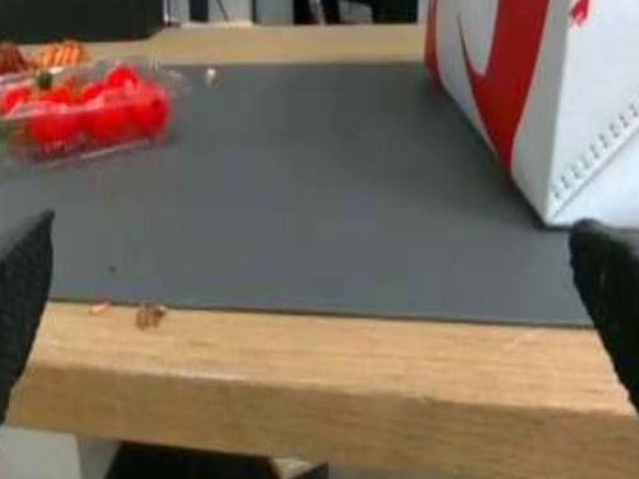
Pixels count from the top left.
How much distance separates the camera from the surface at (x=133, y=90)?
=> 15.2 in
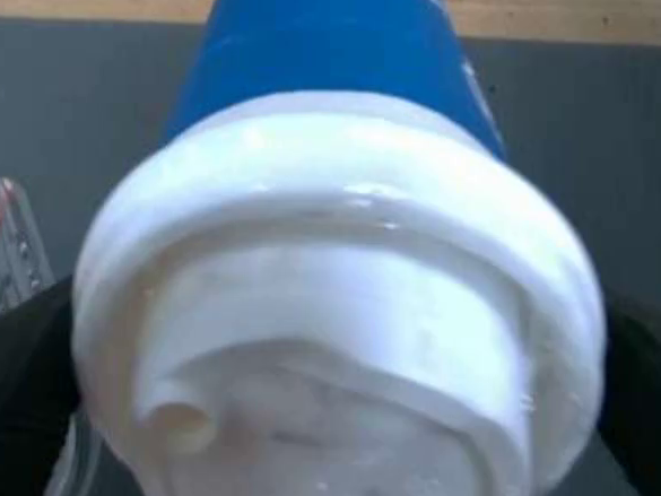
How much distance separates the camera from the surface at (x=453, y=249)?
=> 3.1 in
